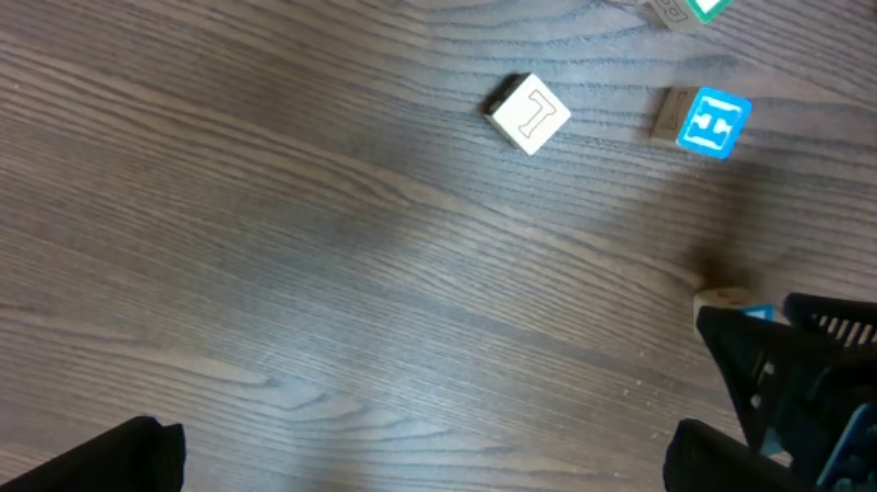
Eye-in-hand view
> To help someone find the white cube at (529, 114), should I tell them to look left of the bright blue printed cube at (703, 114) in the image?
Yes
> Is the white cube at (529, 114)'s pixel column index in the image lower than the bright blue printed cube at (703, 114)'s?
Yes
